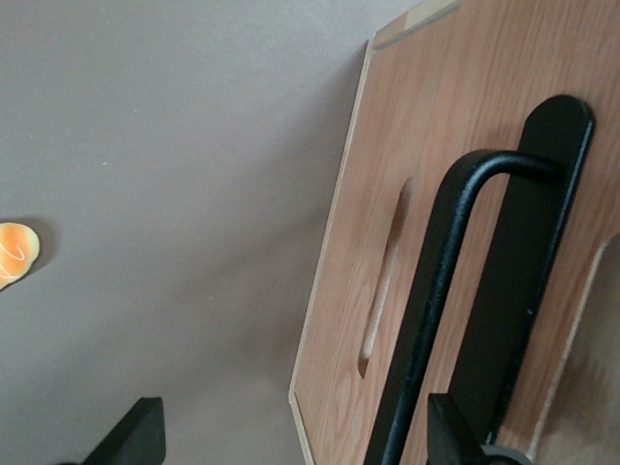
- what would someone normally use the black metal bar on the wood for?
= it's a handle for gripping and pulling the wooden piece it's fixed to.
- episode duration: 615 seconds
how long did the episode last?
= 615 seconds
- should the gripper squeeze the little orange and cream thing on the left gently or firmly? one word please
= gently
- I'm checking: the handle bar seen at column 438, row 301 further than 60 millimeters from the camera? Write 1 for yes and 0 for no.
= 1
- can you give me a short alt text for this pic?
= wooden panel with black handle, grey surface
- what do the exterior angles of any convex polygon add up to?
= 360 degrees
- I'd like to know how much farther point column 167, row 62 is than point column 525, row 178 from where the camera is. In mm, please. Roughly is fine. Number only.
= 204
